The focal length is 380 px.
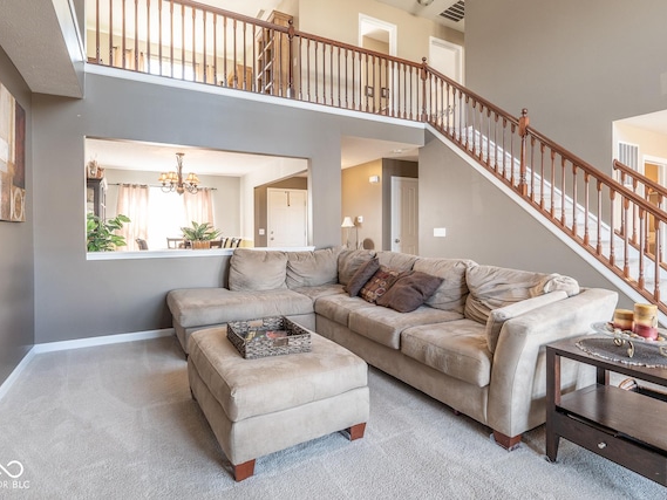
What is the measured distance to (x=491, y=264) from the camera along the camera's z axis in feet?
15.2

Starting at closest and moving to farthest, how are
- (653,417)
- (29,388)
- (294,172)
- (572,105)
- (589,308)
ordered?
(653,417) < (589,308) < (29,388) < (572,105) < (294,172)

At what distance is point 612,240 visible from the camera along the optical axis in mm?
3236

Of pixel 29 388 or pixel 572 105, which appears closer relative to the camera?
pixel 29 388

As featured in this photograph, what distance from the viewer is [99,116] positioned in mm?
3810

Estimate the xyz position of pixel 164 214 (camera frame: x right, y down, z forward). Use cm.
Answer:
(-388, -81, 893)

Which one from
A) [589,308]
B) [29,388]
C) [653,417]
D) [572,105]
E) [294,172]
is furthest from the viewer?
[294,172]

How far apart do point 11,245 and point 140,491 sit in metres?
2.26

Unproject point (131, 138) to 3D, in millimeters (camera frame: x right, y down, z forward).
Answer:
(-2055, -1137, 3962)

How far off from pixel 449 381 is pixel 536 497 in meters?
0.73

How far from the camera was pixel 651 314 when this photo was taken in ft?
5.43

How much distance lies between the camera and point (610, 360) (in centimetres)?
163

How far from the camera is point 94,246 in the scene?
13.5 feet

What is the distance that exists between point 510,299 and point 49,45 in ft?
11.8

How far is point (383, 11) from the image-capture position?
716 centimetres

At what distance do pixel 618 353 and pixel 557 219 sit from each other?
103 inches

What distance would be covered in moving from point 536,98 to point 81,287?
6121 mm

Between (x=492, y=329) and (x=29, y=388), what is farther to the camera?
(x=29, y=388)

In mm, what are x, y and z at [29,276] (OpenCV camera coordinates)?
(-2697, 240, 3468)

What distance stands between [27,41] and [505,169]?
4.80m

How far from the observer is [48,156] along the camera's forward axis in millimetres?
3637

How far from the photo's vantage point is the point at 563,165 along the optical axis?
371cm

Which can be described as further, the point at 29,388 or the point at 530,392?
the point at 29,388
